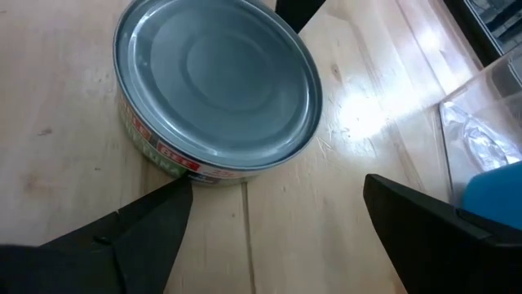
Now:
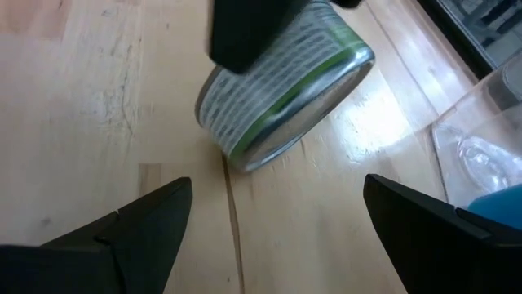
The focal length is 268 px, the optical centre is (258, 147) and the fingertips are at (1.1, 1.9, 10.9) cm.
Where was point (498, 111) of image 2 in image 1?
[500, 97]
